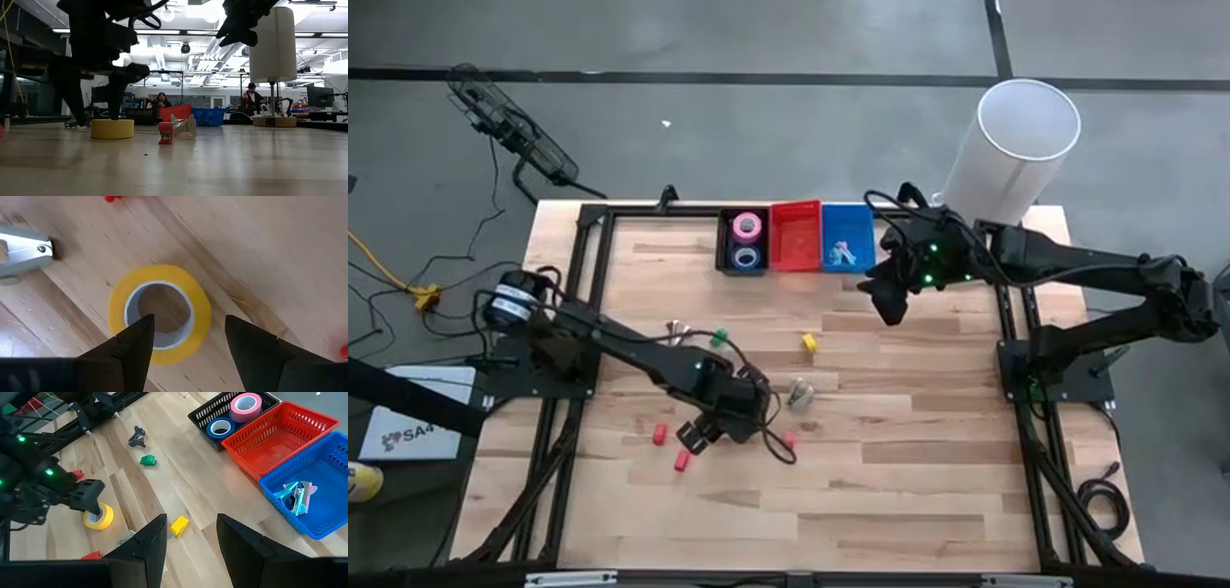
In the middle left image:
How far is the silver staple remover @ (x=22, y=250) beyond where the jaws currently end, along the gripper axis?
=> 24 mm.
Align with the silver staple remover @ (x=22, y=250): left or right?
=> Left.
Say whether I should move up or down, in my camera's view, to point at the silver staple remover @ (x=22, y=250).
=> Up.
